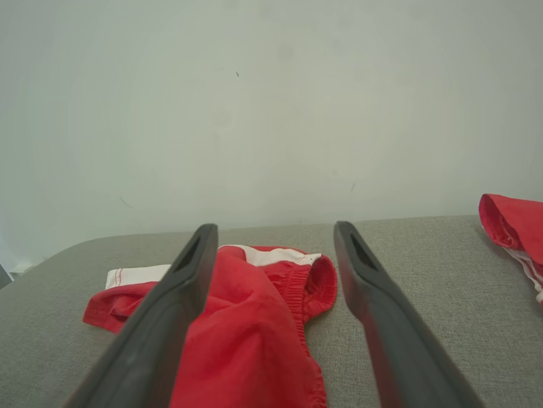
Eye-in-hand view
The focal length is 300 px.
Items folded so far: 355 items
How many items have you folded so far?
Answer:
I have folded 355 items so far.
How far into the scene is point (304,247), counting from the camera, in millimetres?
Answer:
around 376 mm
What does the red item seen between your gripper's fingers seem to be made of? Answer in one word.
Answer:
Fabric
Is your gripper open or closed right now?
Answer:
My gripper is open.
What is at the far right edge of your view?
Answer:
It is a piece of red cloth with a white edge.
